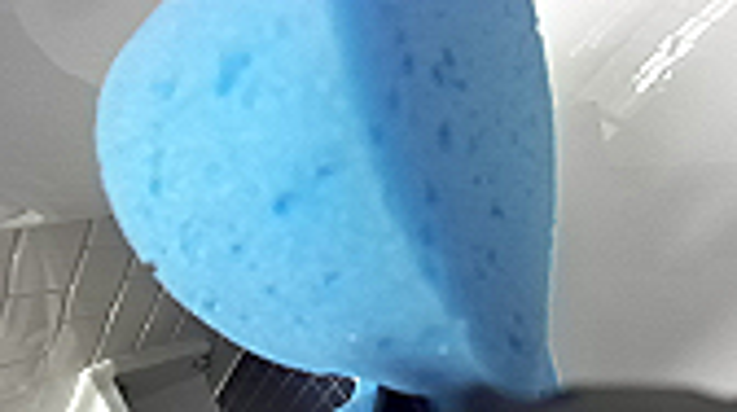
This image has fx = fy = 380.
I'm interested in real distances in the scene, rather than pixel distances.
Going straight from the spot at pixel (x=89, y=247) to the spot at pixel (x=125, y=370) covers 32.7 centimetres.
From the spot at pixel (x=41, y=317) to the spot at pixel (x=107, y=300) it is 9.1 centimetres.
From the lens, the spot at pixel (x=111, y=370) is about 74.7 centimetres away.
